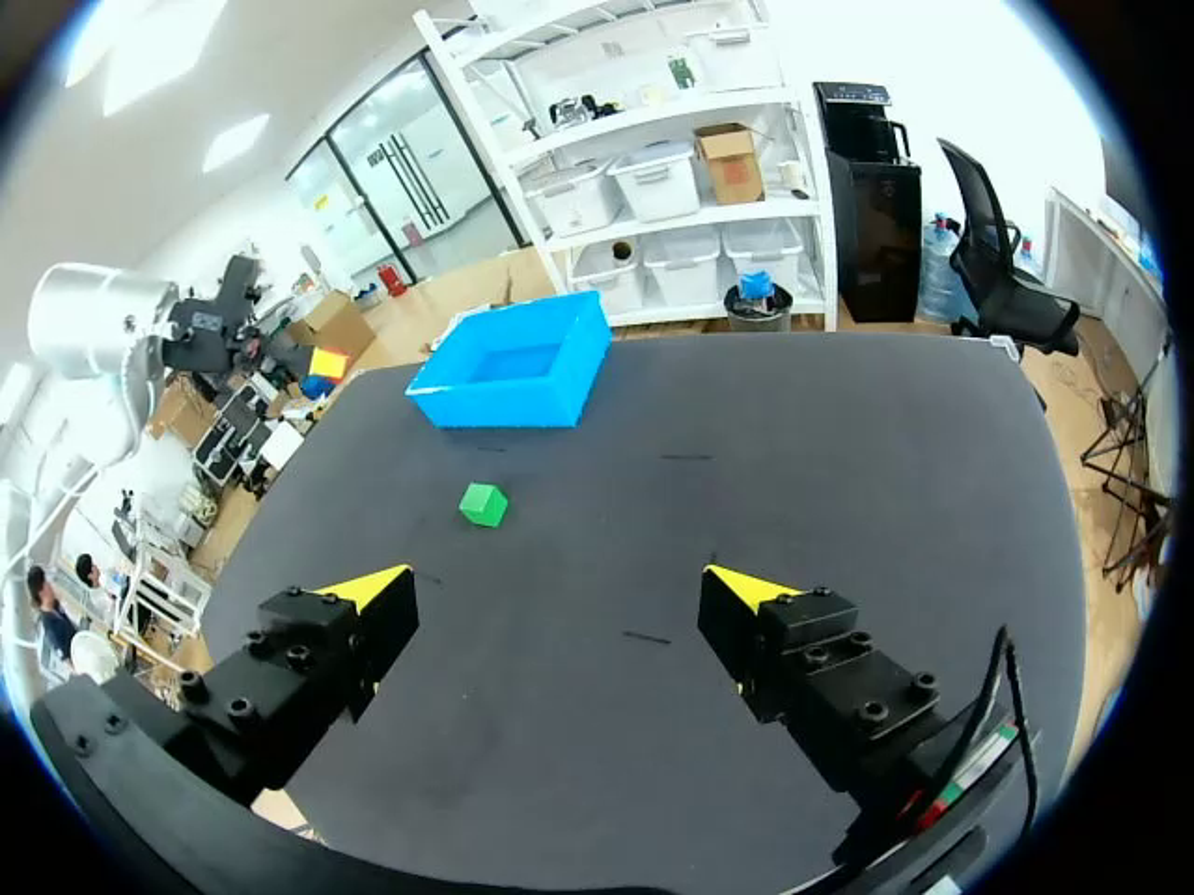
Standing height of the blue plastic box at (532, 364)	0.073 m
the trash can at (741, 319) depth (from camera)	1.213 m
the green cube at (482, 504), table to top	0.028 m
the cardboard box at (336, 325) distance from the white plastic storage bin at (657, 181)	3.163 m
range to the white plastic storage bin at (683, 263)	1.361 m
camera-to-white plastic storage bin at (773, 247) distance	1.274 m
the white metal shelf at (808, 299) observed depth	1.269 m
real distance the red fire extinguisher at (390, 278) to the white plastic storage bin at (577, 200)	3.450 m
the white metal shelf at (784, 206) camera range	1.011 m
